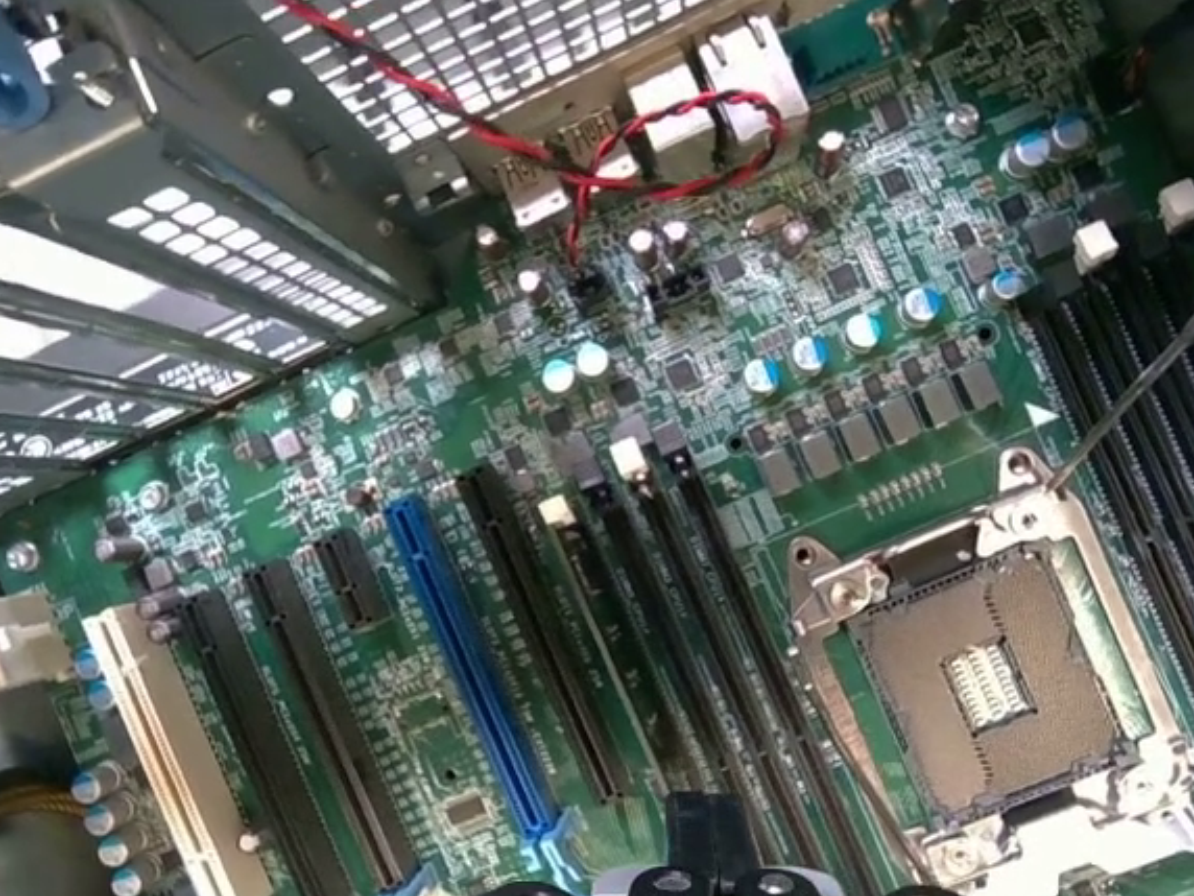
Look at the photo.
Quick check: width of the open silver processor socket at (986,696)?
roughly 3.1 in
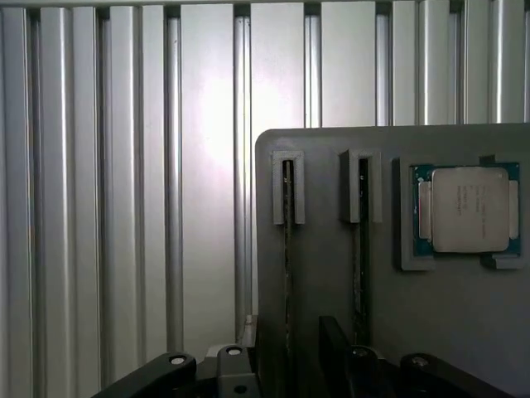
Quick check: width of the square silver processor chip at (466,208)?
roughly 1.5 in
